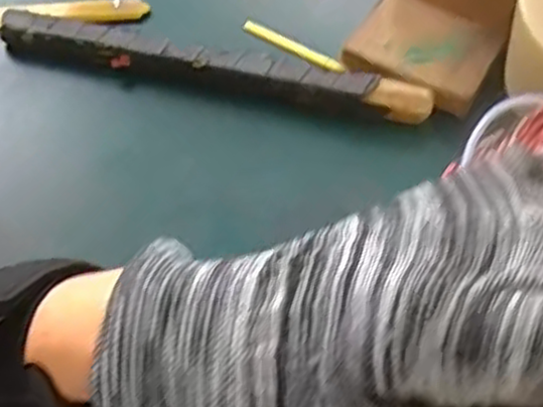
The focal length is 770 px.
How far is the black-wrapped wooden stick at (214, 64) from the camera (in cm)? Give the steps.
Edges: (0, 29), (432, 107)
Physical span ≈ 26.7 cm
Apparent span = sqrt((432 - 0)^2 + (107 - 29)^2) = 439 px
Depth = focal length * physical span / apparent span = 770 * 26.7 / 439 = 46.8 cm
